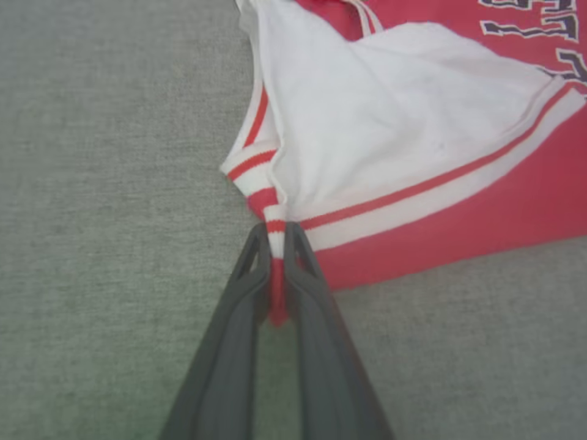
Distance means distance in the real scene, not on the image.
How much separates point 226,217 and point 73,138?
0.262ft

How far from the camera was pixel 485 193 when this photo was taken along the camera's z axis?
123mm

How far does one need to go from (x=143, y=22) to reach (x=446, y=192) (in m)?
0.179

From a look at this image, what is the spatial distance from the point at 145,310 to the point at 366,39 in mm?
152

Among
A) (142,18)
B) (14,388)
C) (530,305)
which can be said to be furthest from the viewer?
(142,18)

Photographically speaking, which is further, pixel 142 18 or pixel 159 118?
pixel 142 18

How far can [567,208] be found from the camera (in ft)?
0.418

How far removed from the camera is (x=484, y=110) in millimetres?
131

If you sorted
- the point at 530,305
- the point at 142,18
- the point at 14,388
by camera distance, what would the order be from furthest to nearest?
the point at 142,18 → the point at 530,305 → the point at 14,388

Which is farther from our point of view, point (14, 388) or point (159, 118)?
point (159, 118)

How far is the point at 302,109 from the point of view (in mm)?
123

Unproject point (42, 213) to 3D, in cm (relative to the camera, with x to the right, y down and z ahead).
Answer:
(-10.1, -0.3, 11.6)

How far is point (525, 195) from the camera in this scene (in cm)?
12.6

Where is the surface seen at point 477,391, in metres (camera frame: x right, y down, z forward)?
(0.068, 0.063, 0.110)

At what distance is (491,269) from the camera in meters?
0.122

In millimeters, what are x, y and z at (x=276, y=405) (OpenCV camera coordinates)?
(-6, 63, 103)

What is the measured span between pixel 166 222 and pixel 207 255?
0.071ft

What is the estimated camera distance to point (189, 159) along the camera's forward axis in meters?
0.128

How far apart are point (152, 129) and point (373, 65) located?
10.4cm

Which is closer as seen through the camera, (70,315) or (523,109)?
(70,315)

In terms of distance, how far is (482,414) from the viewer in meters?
0.109

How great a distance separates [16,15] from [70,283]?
0.560 feet

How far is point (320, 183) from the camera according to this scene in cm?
11.7
